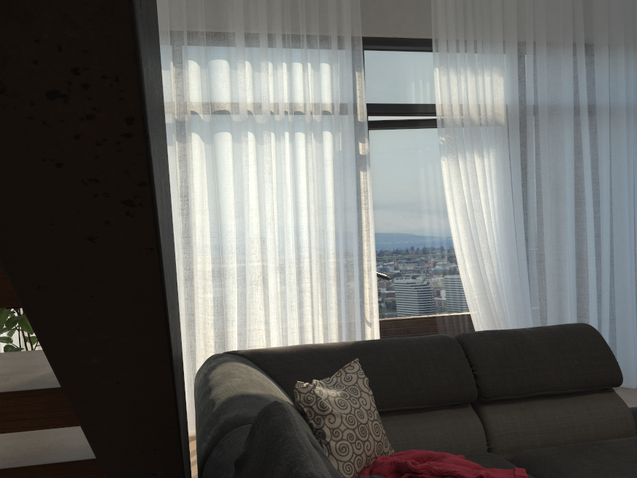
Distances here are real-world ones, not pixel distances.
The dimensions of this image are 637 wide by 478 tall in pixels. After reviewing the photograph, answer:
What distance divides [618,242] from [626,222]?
15 cm

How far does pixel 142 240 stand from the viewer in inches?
16.3

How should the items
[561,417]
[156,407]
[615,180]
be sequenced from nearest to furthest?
[156,407] → [561,417] → [615,180]

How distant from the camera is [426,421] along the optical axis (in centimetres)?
242

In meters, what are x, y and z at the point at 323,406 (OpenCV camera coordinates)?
(0.02, 0.55, 2.10)

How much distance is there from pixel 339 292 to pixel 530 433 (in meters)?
1.81

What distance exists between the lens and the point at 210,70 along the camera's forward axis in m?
4.02

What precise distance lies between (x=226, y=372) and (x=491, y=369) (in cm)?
107

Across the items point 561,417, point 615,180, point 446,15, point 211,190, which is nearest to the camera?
point 561,417

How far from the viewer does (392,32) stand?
14.1 feet

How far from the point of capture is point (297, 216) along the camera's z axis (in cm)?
412

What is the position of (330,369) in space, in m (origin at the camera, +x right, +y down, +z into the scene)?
(0.05, 0.49, 2.44)

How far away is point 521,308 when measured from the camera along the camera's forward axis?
4241 mm

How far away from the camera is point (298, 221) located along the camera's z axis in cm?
413

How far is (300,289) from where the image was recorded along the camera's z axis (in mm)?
4119

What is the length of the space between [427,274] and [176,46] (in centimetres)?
227

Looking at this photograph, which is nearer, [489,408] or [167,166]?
[167,166]

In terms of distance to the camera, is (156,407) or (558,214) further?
(558,214)

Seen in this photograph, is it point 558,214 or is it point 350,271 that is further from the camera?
point 558,214

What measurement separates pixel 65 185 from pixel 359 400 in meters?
1.98

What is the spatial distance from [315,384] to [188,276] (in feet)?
6.22

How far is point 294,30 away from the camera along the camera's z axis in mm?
4135

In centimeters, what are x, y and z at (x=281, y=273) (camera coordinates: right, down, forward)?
(-23, 22, 402)
